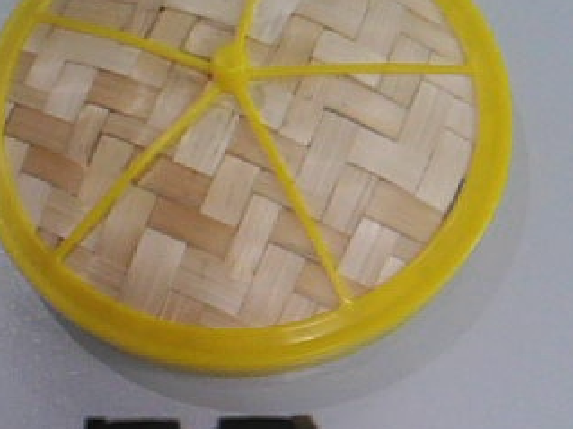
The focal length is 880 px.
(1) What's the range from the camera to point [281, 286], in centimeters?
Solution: ~33.7 centimeters
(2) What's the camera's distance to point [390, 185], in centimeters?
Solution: ~35.2 centimeters
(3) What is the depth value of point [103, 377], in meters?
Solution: ~0.345 meters
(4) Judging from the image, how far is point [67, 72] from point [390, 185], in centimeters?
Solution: ~14.3 centimeters
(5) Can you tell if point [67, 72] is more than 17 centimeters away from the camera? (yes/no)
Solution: yes
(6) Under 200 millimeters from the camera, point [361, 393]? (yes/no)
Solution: no
